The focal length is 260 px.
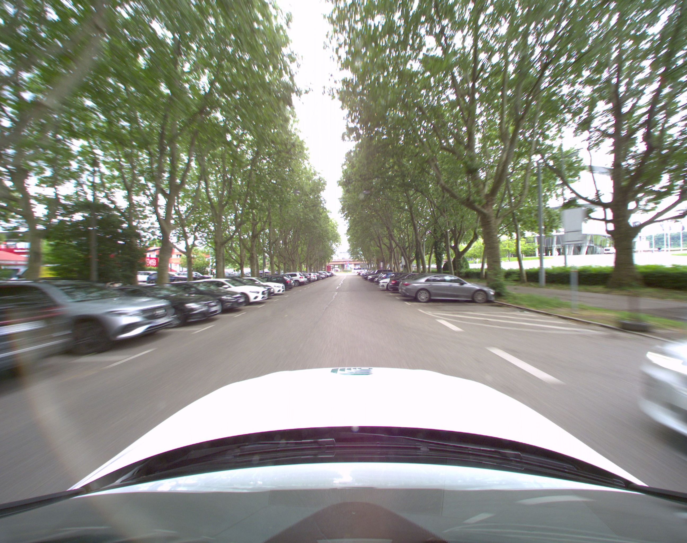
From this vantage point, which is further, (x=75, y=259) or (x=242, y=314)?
(x=75, y=259)

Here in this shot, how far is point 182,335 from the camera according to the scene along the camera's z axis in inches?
270

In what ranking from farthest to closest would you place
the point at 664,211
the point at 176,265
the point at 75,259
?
the point at 176,265 → the point at 75,259 → the point at 664,211

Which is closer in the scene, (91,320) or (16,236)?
(91,320)

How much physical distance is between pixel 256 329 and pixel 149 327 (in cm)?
243

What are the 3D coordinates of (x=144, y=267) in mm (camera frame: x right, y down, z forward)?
(-16793, -159, 21173)

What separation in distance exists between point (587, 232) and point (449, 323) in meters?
6.02

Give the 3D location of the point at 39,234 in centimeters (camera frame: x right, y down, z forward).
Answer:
(-1781, -201, 1483)

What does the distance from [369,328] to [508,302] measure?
27.6 feet

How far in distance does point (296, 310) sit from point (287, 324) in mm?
2930

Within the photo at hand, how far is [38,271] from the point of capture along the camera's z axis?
14.4m

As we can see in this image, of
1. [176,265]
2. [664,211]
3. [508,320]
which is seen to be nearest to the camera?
[508,320]

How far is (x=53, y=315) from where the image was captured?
410 cm

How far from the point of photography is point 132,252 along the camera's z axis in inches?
809

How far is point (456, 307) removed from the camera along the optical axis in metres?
10.6

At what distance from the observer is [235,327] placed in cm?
763

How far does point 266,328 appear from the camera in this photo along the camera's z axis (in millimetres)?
7236

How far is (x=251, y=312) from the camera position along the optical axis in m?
10.6

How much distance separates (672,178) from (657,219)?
11.1 feet

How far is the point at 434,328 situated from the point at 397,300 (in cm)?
654

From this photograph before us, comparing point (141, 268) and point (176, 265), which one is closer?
point (141, 268)

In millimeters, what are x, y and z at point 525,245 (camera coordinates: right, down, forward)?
(50223, -6811, 72644)

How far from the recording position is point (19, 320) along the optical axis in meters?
3.66
